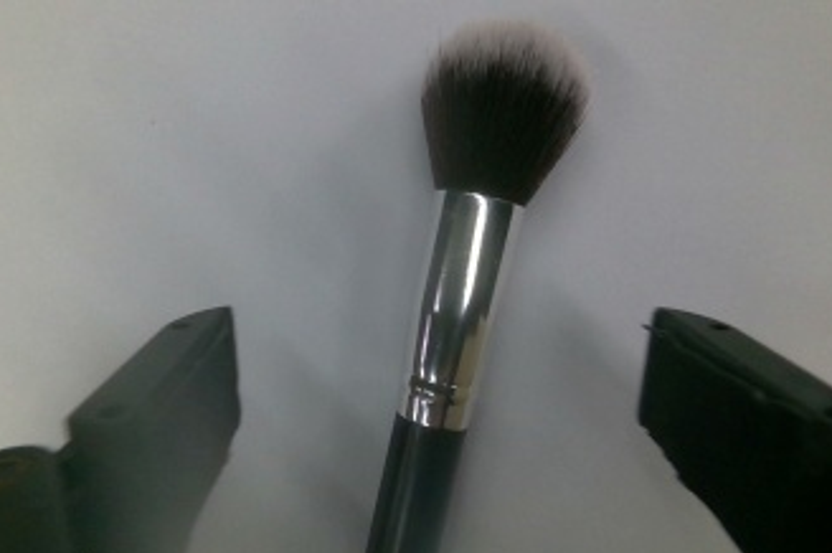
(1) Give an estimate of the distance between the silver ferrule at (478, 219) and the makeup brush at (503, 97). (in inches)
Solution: I'd say 0.9 inches.
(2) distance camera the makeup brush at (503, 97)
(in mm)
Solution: 105 millimetres or so.
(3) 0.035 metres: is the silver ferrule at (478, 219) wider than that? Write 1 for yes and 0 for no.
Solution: 0
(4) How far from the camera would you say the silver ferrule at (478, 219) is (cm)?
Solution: It's roughly 11.3 centimetres from the lens.
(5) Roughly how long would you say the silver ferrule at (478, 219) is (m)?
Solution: Around 0.049 metres long.
